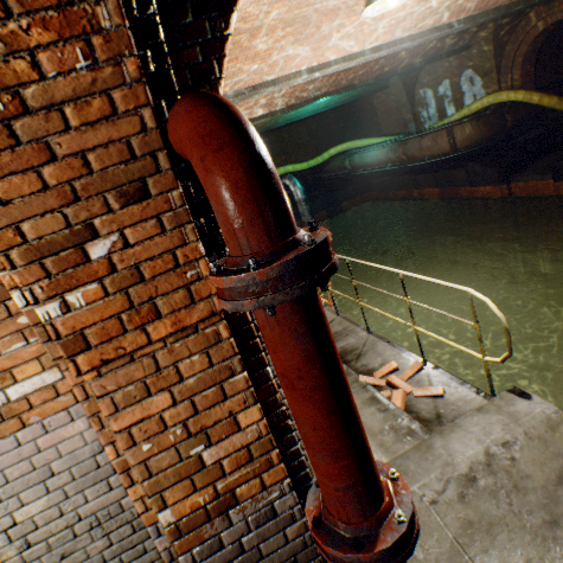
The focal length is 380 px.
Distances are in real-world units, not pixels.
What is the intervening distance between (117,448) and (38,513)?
0.89m

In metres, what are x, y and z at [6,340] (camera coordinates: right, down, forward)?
(-1.54, 0.33, 2.03)

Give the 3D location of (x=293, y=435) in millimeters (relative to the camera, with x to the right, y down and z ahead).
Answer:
(58, 927, 2380)

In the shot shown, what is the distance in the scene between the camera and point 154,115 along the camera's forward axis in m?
1.25

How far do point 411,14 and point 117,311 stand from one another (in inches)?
319

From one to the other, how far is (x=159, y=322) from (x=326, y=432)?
837 mm

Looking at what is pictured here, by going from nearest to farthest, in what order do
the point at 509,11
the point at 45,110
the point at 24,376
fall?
the point at 45,110 < the point at 24,376 < the point at 509,11

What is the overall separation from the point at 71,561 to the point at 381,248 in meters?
22.7

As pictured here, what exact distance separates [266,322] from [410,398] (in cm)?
389

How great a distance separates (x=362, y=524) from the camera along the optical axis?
136 centimetres

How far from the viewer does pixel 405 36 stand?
7.87 m

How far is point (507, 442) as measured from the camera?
3335 millimetres

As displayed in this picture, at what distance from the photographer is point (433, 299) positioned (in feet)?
57.2

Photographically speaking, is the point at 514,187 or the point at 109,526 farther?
the point at 514,187

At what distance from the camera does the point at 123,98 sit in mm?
1163

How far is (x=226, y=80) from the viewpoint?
20.8ft

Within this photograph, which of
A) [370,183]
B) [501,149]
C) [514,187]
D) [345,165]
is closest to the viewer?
[514,187]

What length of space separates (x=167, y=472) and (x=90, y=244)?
1.15m

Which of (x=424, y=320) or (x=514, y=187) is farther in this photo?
(x=424, y=320)

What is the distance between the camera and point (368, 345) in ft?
19.2

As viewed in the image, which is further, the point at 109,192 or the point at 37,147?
the point at 109,192

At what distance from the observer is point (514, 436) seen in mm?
3362

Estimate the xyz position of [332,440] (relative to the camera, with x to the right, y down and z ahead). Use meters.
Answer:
(0.16, 0.50, 1.26)
